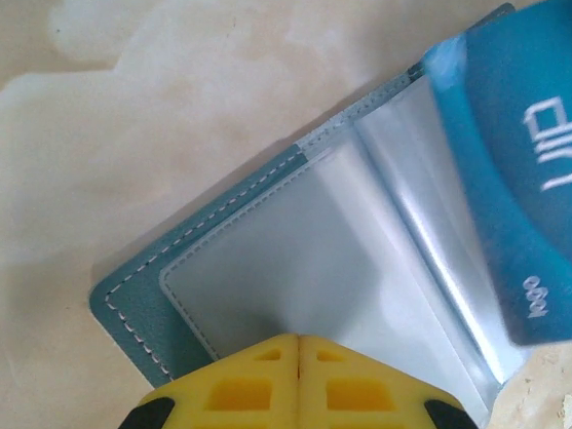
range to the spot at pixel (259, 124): 3.9 in
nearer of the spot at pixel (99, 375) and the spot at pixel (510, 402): the spot at pixel (99, 375)
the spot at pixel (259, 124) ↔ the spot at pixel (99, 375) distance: 2.5 in
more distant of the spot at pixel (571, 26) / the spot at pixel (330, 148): the spot at pixel (330, 148)
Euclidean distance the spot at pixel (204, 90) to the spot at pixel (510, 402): 5.5 in
